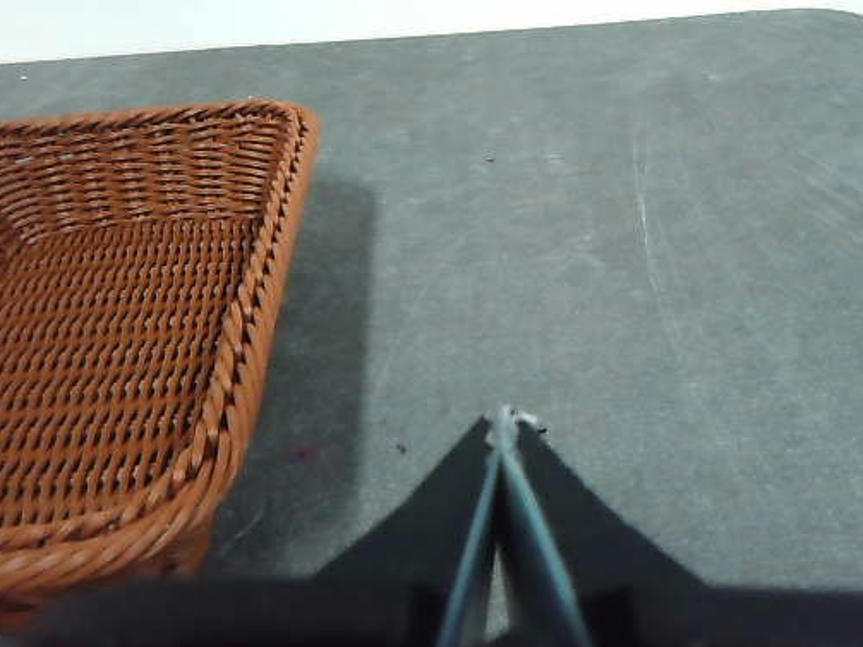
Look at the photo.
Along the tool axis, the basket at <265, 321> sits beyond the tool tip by 115 millimetres.
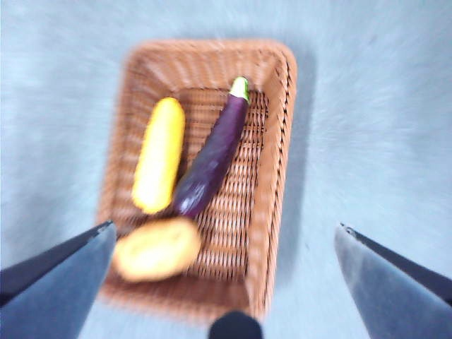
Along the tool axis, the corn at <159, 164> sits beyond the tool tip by 207 millimetres.
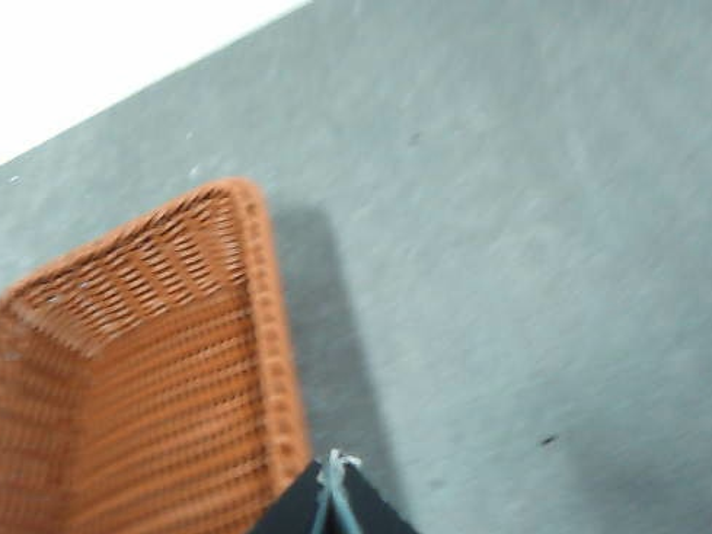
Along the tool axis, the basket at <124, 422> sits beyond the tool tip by 220 millimetres.
